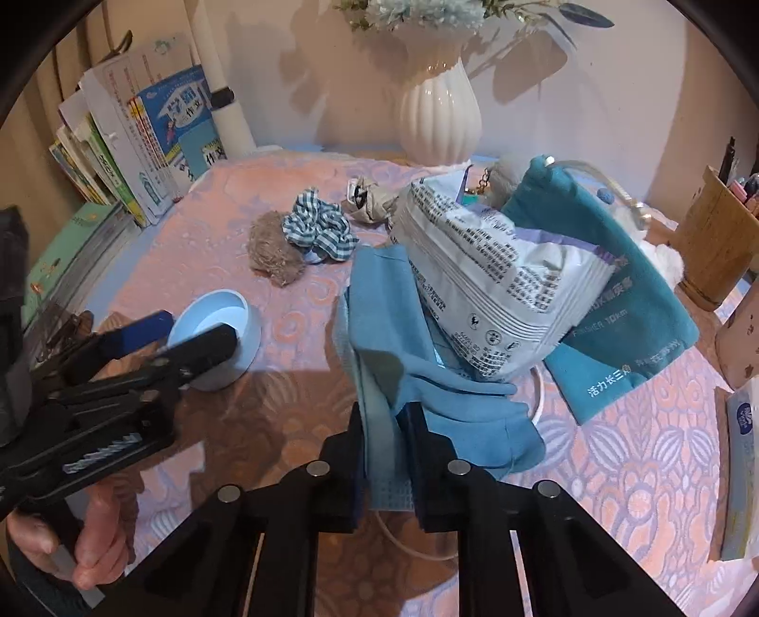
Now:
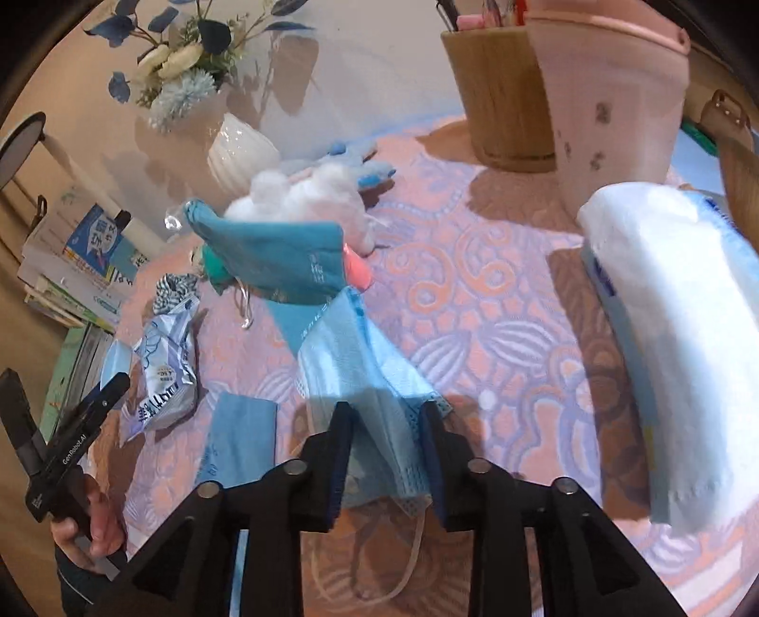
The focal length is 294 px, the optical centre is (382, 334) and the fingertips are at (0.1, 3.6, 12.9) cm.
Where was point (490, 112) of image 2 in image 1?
[709, 257]
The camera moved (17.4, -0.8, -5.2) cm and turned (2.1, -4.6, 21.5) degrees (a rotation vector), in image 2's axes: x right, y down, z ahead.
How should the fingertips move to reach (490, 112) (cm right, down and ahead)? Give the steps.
Match in image 1: (709, 257)
Lens distortion: too large to triangulate
Depth ~ 15.6 cm
Right of the camera ~ 7.8 cm
Down from the camera ~ -16.1 cm
From the fingertips = (right, down, depth) - fingertips = (7.8, -16.1, 15.6) - (0.1, 3.6, 12.9) = (7.7, -19.7, 2.7) cm
Is that point where the fingertips would close? no
